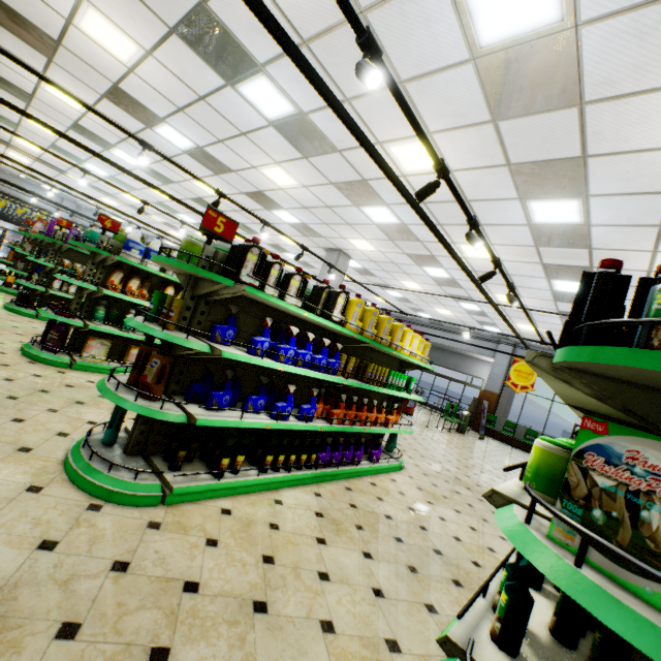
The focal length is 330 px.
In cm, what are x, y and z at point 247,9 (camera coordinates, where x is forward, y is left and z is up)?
(379, 95, 368)

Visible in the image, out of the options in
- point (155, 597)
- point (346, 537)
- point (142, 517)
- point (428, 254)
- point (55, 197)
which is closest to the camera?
point (155, 597)

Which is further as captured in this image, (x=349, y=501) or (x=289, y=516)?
(x=349, y=501)

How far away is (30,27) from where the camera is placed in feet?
17.8

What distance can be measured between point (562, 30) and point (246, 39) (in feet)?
11.6

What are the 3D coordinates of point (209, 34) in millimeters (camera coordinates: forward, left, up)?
(4328, 1589, 3875)

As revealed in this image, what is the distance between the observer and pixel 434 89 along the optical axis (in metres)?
3.98

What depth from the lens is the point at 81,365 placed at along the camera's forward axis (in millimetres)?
5238

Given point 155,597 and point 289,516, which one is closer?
point 155,597

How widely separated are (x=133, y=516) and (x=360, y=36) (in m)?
3.47

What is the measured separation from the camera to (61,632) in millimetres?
1541

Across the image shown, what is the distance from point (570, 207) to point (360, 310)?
3993mm

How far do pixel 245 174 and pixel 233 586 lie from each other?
8.29m

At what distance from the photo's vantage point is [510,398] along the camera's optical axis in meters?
20.8

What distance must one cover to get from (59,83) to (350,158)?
642 cm

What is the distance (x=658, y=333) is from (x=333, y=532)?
10.2 ft

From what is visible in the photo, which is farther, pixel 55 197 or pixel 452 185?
pixel 55 197

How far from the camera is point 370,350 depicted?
5.42m

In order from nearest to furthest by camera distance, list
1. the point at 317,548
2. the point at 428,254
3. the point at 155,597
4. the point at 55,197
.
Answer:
the point at 155,597 → the point at 317,548 → the point at 428,254 → the point at 55,197

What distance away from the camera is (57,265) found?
26.6 feet

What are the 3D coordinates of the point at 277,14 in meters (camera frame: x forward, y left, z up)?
(3.73, 0.60, 3.56)

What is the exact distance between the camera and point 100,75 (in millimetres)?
6117

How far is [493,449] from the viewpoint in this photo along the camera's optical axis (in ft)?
41.5
